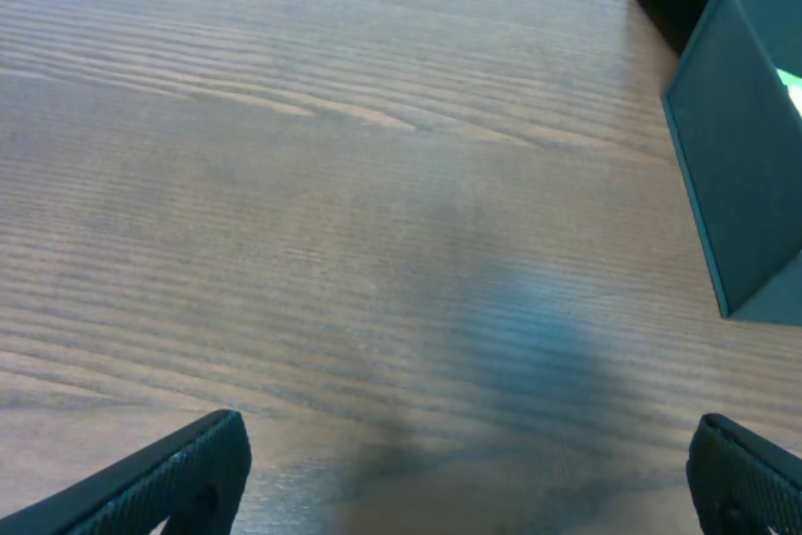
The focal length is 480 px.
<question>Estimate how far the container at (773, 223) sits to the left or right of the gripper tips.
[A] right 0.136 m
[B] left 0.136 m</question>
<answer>A</answer>
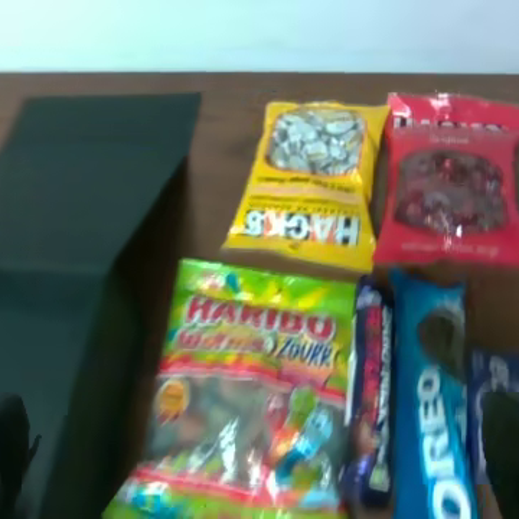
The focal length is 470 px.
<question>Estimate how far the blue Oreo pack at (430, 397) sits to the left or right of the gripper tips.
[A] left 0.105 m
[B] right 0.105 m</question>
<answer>B</answer>
